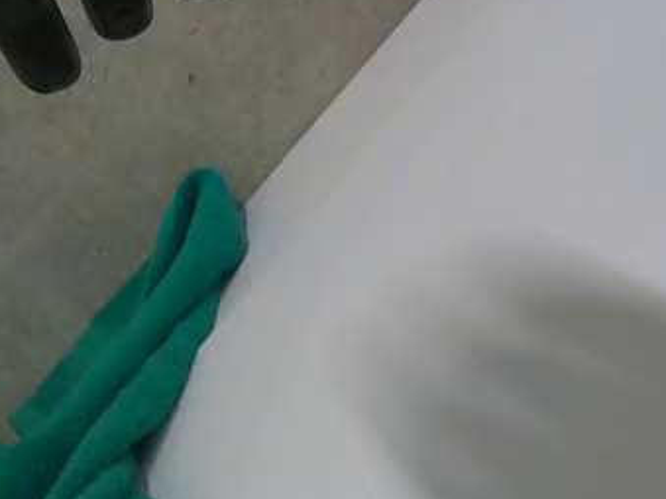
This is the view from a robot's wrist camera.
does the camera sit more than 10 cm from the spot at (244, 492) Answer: yep
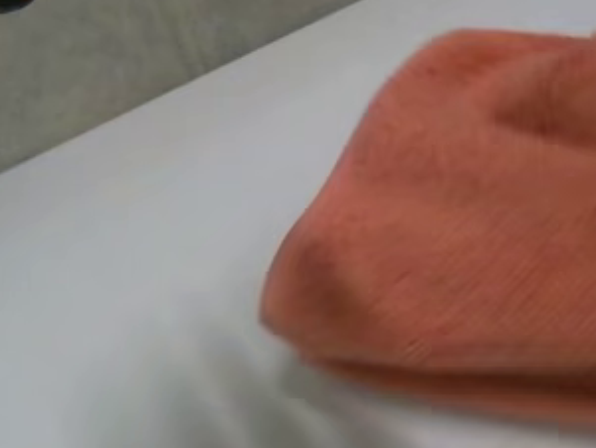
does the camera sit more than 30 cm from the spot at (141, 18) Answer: yep
